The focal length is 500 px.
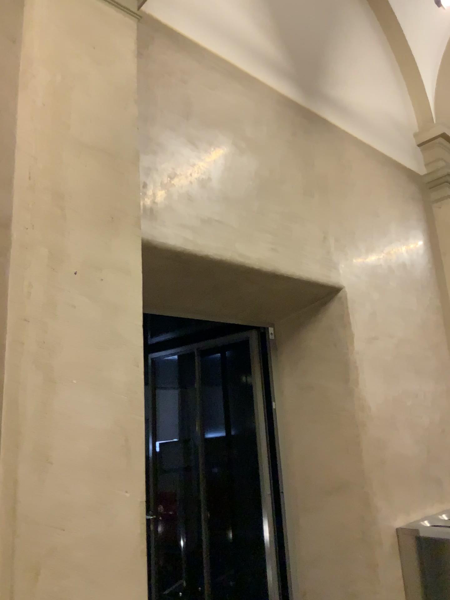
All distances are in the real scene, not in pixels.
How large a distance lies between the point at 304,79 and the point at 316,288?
1836 millimetres

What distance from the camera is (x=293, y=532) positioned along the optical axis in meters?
3.61

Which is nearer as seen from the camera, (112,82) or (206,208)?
(112,82)

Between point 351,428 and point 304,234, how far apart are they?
144 cm

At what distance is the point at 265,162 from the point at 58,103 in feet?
5.45

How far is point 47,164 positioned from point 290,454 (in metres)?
2.71

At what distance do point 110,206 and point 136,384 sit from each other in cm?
83

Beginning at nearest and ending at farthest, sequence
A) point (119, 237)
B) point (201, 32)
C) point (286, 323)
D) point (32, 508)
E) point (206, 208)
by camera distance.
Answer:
point (32, 508) < point (119, 237) < point (206, 208) < point (201, 32) < point (286, 323)

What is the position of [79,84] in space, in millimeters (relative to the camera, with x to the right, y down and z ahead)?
(-682, -989, 2348)

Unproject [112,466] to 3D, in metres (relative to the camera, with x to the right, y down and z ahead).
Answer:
(-0.45, 0.70, 2.01)

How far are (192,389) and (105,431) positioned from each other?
2.40m

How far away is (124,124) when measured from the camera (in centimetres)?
249

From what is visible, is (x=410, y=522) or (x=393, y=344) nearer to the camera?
(x=410, y=522)

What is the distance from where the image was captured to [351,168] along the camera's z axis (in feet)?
14.3

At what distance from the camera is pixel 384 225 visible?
4.52m

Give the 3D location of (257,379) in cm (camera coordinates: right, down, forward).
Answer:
(27, 69, 397)

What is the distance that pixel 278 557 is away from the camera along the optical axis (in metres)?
3.58

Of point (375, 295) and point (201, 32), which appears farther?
point (375, 295)

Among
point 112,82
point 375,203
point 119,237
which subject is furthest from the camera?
point 375,203

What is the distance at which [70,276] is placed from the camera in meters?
2.08

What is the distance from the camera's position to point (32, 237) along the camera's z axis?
2055mm

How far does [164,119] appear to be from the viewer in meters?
2.92

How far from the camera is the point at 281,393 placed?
388cm
